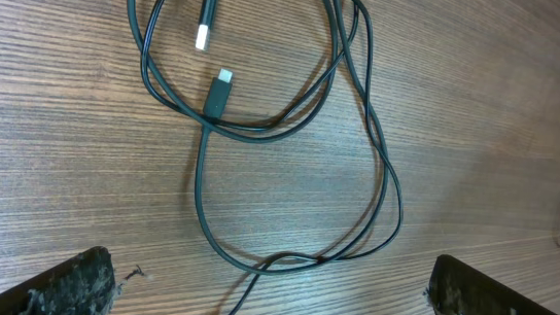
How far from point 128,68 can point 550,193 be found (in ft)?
1.86

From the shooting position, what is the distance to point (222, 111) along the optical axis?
0.671ft

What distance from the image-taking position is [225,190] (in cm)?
23.1

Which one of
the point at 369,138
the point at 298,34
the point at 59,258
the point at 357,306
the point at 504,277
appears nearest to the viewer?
the point at 59,258

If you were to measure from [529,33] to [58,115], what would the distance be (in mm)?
432

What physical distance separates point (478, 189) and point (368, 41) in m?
0.24

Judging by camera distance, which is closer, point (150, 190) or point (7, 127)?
point (7, 127)

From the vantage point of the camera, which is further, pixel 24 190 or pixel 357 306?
pixel 357 306

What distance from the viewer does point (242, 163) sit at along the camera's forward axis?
0.757 feet

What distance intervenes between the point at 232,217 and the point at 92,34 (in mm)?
142

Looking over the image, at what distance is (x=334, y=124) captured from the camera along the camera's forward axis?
259 mm

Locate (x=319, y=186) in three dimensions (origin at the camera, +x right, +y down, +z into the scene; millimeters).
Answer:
(32, 23, 270)

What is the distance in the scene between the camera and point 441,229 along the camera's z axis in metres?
0.37

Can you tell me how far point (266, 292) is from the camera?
0.903ft

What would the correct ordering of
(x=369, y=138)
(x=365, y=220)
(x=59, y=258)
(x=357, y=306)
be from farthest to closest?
(x=357, y=306) → (x=365, y=220) → (x=369, y=138) → (x=59, y=258)

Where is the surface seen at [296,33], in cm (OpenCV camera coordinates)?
(1.1, -8.3, 22.3)

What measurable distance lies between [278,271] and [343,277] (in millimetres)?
78

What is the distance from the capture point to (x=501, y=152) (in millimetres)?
387

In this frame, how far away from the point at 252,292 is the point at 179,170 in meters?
0.12

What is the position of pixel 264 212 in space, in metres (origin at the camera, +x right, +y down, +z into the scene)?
(-0.012, 0.041, 0.251)

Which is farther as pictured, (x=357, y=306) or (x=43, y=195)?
(x=357, y=306)

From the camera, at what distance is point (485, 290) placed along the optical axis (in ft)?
0.24

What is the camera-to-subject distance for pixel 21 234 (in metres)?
0.18
